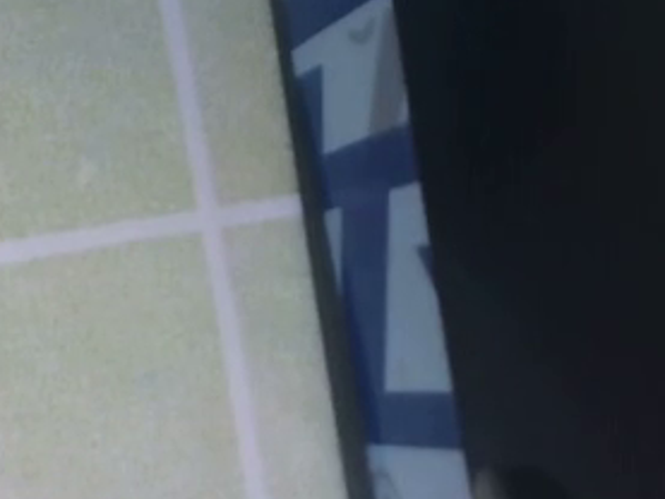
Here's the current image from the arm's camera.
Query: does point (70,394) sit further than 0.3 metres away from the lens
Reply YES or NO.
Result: NO.
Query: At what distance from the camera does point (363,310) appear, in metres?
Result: Roughly 0.196 metres.
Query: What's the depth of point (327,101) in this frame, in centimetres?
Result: Roughly 19.6 centimetres.
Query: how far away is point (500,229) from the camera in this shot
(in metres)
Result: Roughly 0.177 metres.
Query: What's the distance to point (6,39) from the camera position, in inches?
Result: Roughly 7.5 inches.
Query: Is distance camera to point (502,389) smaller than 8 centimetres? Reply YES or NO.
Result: NO.
